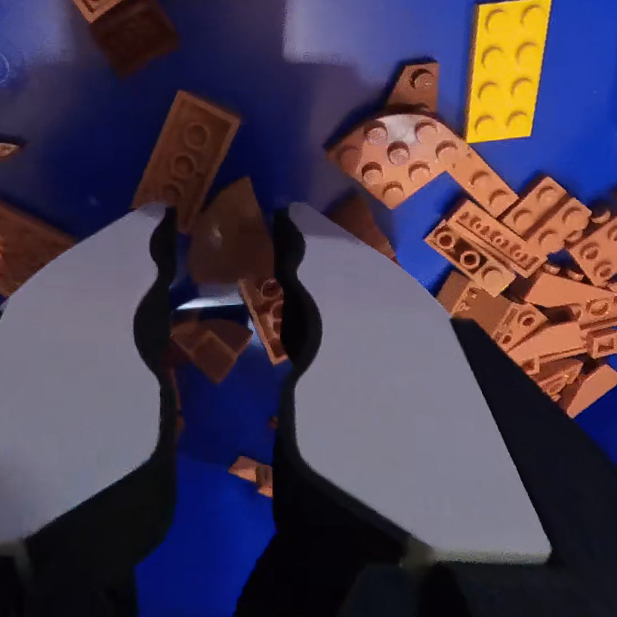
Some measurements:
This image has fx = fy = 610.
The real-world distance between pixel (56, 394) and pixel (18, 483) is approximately 0.014 m.
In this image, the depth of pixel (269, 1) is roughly 0.128 m.
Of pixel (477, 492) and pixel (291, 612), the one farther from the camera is pixel (291, 612).
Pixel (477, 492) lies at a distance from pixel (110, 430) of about 0.044 m.
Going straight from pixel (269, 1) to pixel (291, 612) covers 0.156 m.
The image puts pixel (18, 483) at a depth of 0.067 m.
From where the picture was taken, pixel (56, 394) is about 0.078 m away.
